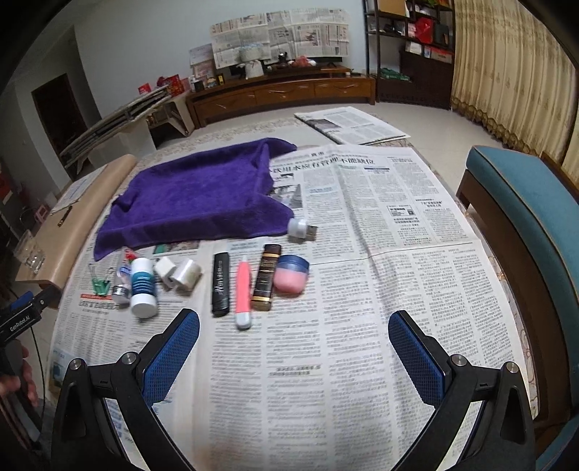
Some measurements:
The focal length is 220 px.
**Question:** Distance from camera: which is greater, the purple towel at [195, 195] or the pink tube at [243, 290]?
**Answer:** The purple towel, it's more distant.

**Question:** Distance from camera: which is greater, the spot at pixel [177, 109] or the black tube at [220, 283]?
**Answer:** The spot at pixel [177, 109], it's more distant.

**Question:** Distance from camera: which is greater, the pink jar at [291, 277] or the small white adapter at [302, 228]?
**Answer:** The small white adapter, it's more distant.

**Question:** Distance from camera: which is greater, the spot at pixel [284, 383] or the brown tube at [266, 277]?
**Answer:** The brown tube at [266, 277], it's more distant.

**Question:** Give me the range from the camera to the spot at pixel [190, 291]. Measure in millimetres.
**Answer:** 250 mm, roughly.

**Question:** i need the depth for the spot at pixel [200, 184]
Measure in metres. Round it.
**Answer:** Depth: 0.39 m.

